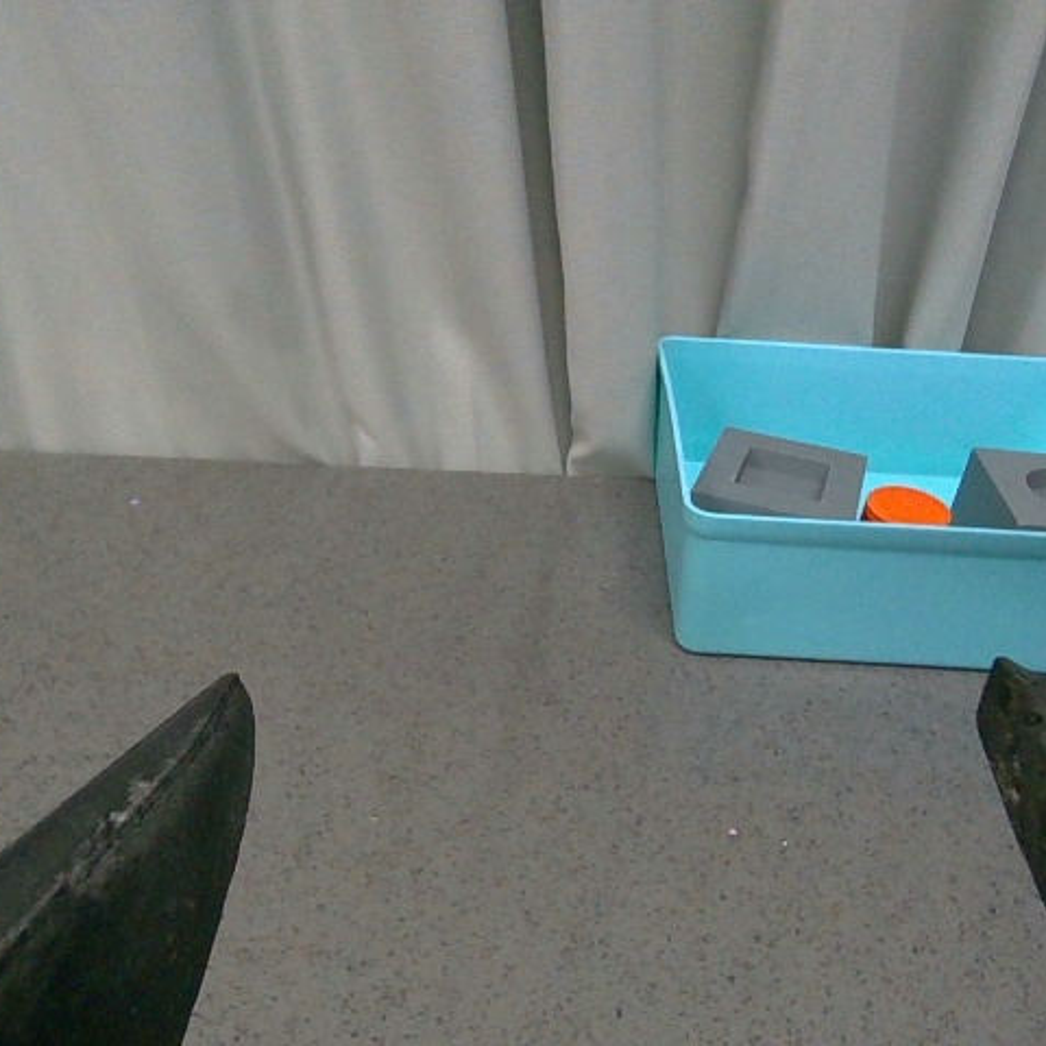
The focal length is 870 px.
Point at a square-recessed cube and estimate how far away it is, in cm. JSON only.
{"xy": [755, 473], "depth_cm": 52.5}
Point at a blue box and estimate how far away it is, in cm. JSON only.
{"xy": [826, 589], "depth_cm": 46.7}
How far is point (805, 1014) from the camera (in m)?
0.335
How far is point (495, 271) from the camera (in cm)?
58.6
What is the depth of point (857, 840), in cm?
40.2
